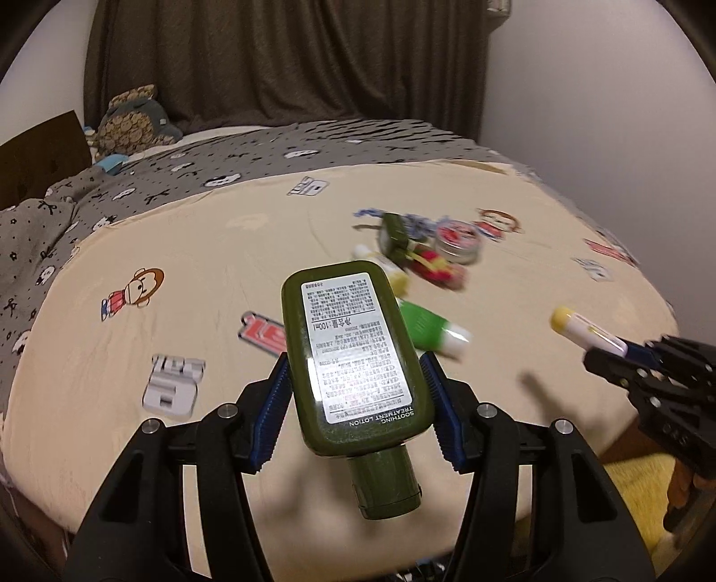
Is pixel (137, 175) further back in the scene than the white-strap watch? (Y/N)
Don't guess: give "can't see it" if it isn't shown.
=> can't see it
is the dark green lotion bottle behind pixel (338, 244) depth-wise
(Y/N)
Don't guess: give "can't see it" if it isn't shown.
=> N
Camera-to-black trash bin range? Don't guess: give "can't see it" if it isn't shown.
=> can't see it
